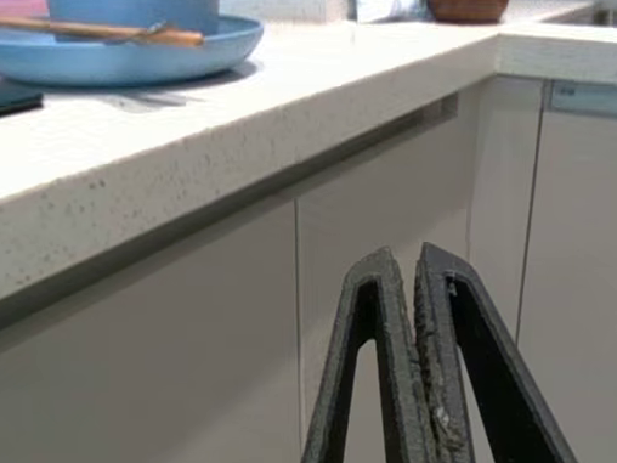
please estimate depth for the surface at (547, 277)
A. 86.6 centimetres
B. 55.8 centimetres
A
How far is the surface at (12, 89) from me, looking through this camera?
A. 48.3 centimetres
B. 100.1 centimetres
A
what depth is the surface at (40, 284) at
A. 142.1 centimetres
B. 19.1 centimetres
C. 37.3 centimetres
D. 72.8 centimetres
C
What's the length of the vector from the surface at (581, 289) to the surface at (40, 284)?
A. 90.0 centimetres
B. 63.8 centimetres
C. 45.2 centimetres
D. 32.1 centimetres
B
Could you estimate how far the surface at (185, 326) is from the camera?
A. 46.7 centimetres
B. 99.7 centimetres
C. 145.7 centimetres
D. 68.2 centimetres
A
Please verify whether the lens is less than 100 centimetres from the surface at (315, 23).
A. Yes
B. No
A
